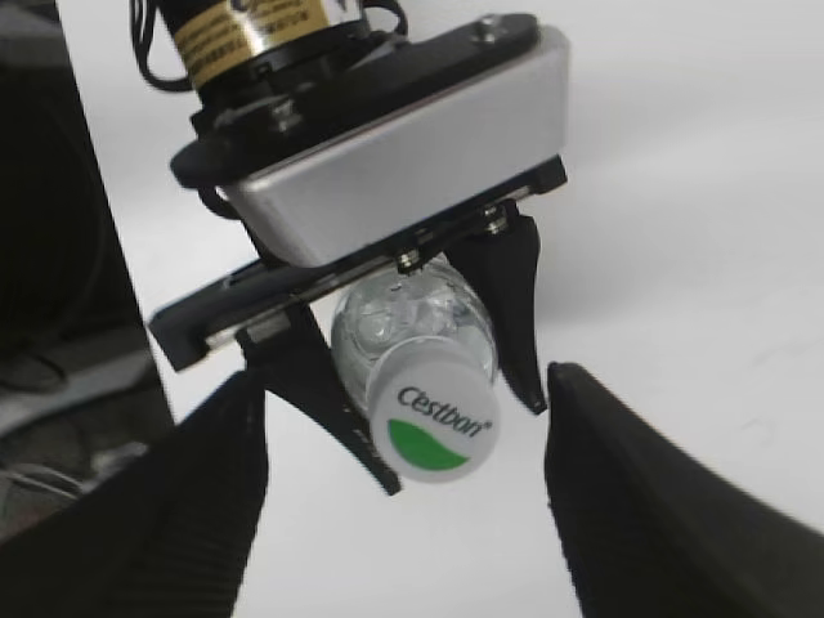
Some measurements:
Query: Quick check: fingertips to the bottle @ (439, 437), along the approach axis, how far?
Result: 2.1 cm.
Query: Which vertical adjustment, up or down in the camera picture, aims the jaws straight at the bottle @ (439, 437)?
Result: Down.
Query: Please report the left/right offset of the white cap @ (430, 398) from the gripper.
Result: 0.5 cm right.
Query: How far to the side of the end effector does the bottle @ (439, 437) lie?
Result: 0.8 cm right.
